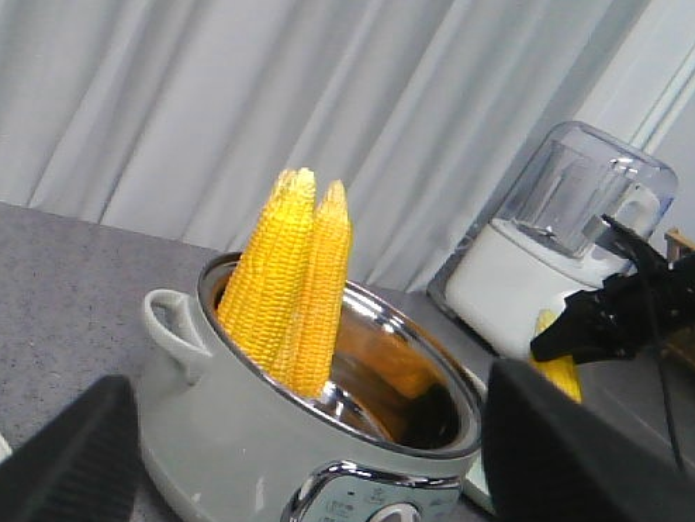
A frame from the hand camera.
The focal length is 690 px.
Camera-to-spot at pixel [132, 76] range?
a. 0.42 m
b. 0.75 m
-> b.
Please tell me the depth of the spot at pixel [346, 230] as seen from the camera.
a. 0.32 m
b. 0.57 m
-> b.
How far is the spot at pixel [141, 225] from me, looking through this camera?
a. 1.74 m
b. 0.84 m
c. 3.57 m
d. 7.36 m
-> b.
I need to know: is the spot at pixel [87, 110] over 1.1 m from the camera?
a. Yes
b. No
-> b.
